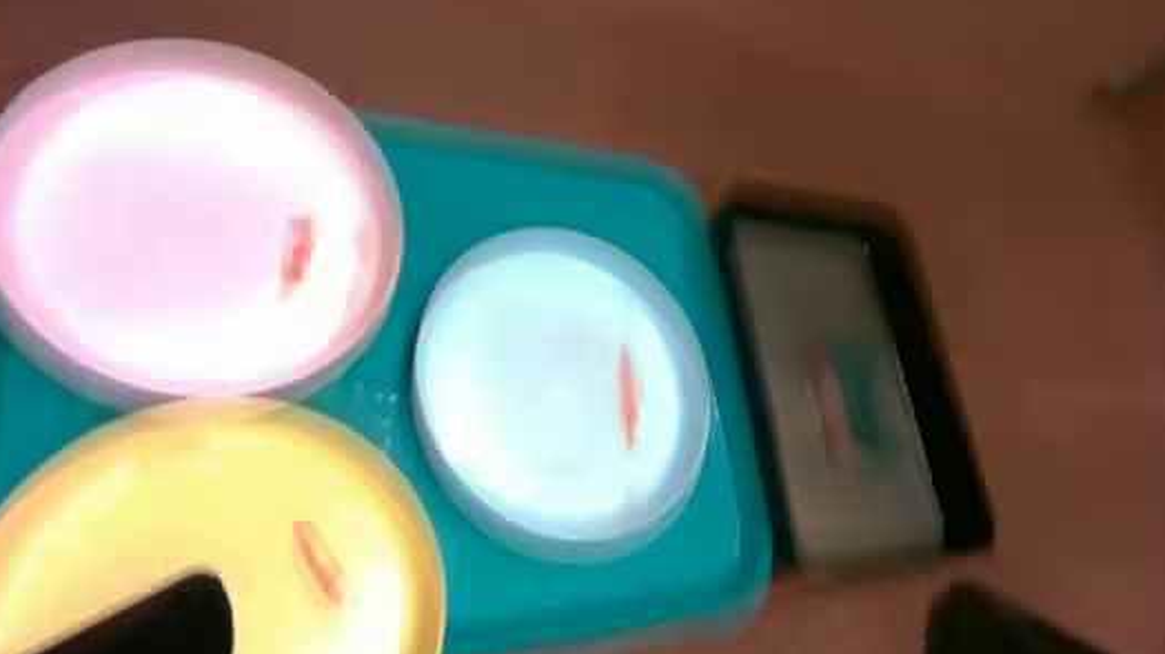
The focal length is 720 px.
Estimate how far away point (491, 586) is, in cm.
37.8
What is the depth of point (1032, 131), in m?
0.817
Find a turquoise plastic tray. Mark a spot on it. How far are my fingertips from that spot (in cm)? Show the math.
Where the fingertips would meet: at (573, 610), depth ≈ 9.5 cm
Turquoise plastic tray: at (491, 185), depth ≈ 46.2 cm
Ahead = object depth − fingertip depth = 46.2 − 9.5 = 36.7 cm
Right of the fingertips ≈ -5.6 cm
Down from the fingertips ≈ -14.3 cm
Total distance = √(ahead² + right² + down²) = √(36.7² + (-5.6)² + (-14.3)²) = 39.8 cm
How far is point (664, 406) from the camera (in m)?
0.459
